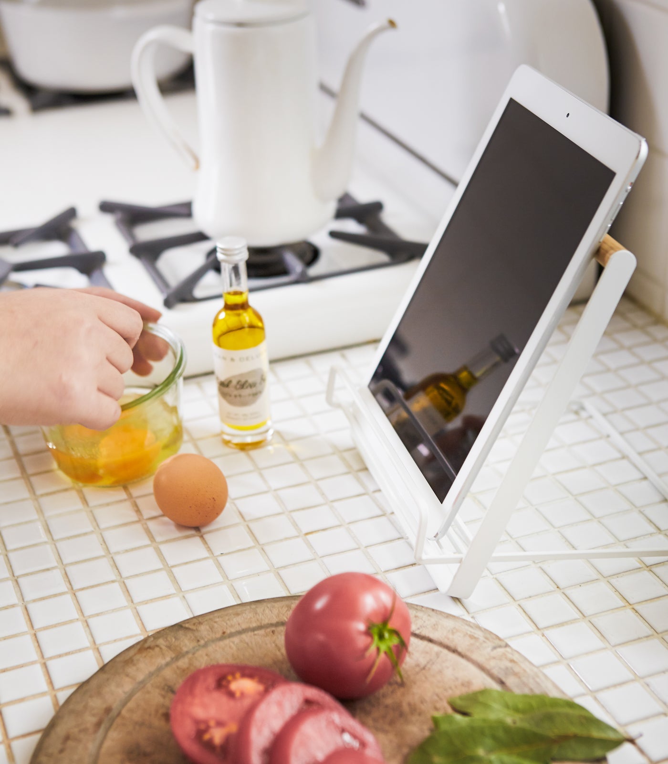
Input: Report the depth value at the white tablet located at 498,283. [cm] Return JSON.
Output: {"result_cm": 75.5}
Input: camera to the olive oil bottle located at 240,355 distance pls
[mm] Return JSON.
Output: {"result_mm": 830}
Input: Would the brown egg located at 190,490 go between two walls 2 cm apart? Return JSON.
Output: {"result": false}
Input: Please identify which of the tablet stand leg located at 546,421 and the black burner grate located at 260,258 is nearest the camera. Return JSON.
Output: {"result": "tablet stand leg"}
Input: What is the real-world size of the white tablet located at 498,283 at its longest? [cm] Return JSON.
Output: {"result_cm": 25.0}
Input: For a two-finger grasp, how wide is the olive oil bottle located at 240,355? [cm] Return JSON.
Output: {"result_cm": 3.2}
